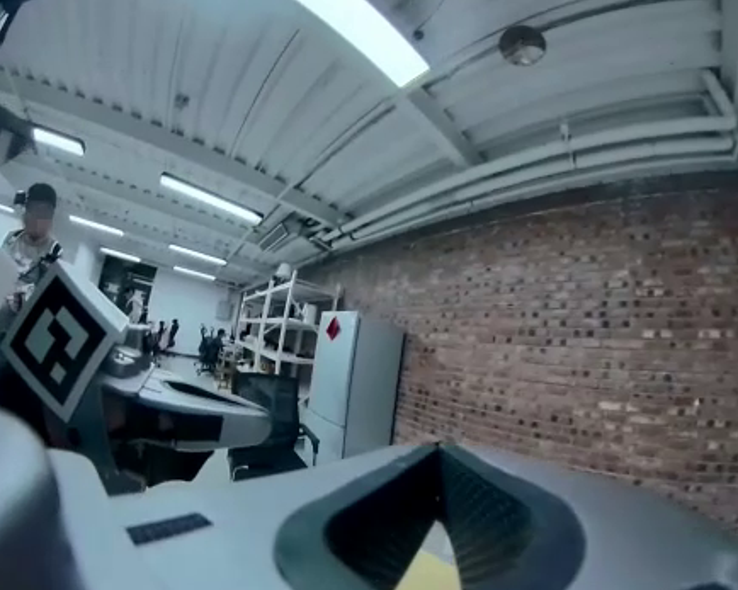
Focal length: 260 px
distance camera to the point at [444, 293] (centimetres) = 198.8
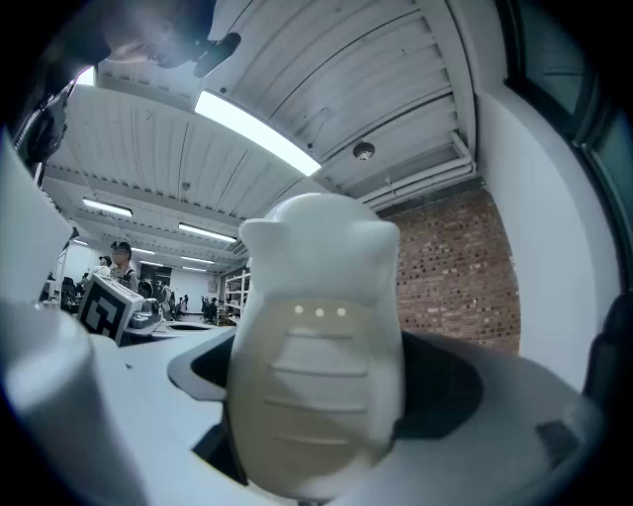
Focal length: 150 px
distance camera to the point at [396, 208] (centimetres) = 188.1
